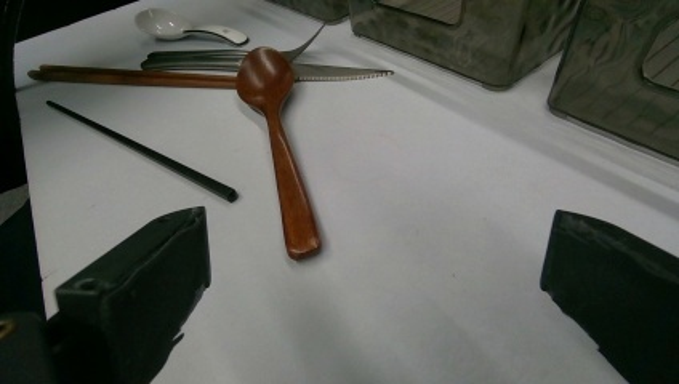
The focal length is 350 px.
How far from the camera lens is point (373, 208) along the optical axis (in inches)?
6.64

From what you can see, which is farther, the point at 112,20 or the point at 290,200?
the point at 112,20

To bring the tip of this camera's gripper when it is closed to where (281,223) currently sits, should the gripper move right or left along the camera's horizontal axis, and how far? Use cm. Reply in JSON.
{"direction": "left", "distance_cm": 3.7}

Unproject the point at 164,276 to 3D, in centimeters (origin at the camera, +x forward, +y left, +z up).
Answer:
(6.5, 3.3, -1.6)

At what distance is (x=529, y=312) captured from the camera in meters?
0.125

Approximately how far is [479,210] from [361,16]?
19.1 centimetres

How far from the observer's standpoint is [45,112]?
0.955 feet

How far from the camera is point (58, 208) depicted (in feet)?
0.678

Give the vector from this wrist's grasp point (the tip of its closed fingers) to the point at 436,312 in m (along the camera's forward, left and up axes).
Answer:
(0.018, -0.028, -0.039)

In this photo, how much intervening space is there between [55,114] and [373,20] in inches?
10.70

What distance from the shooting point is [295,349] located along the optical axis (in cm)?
13.0

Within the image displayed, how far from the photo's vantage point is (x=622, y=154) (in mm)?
165

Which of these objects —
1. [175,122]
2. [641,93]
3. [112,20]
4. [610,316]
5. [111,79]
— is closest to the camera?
[610,316]

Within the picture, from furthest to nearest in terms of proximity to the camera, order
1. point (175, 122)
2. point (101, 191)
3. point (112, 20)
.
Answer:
point (112, 20) → point (175, 122) → point (101, 191)

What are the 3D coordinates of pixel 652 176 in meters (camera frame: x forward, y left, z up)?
(0.154, -0.140, 0.007)

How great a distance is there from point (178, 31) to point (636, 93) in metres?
0.360

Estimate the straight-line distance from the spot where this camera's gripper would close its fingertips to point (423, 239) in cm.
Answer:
5.1

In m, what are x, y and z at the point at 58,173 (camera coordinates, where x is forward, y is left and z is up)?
(0.231, 0.188, 0.012)

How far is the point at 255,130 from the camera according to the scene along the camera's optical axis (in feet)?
0.744

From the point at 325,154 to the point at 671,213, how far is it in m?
0.158

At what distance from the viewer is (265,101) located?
22.4cm

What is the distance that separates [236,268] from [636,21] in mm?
199

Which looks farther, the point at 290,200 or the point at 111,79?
the point at 111,79

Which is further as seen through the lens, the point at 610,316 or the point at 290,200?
the point at 290,200

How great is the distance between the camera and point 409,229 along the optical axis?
0.157 metres

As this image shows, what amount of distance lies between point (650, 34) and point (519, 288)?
11.6 centimetres

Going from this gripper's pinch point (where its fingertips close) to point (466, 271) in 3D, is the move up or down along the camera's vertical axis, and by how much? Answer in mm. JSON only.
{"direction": "down", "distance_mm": 25}
